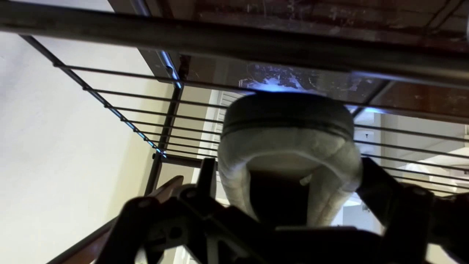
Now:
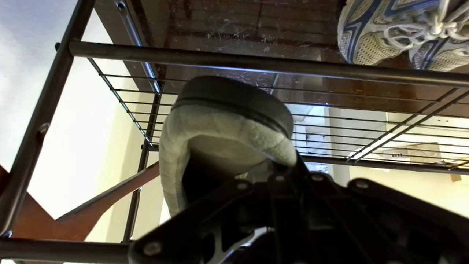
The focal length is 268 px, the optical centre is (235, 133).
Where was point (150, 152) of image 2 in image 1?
[164, 164]
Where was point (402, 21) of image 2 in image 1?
out of view
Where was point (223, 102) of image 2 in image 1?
moved
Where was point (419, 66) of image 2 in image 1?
out of view
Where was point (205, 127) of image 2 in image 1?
moved
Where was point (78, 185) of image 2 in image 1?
[97, 179]
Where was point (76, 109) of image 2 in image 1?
hidden
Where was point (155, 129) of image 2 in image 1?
[172, 133]
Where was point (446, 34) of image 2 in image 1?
out of view
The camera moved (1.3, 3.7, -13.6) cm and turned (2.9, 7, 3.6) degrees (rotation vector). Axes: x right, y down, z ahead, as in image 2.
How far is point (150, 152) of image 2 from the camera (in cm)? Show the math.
Same point in image 1: (164, 164)
Lens distortion: small
Corrected for the turn = (164, 164) rotated by (-2.9, -7, -3.6) degrees = (130, 185)
Disparity in y = 185 - 152 = 33 px
Pixels from centre = 185 - 133 = 52 px
Depth = (focal length · move down - pixels from centre · move ahead) / disparity = (268 · 3.7 - 52 · (-13.6)) / 33 = (991.6 - (-707.2)) / 33 = 1698.8 / 33 = 51.5 cm
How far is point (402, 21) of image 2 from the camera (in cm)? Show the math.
Same point in image 1: out of view, so can't triangulate
Estimated depth ≈ 29.7 cm
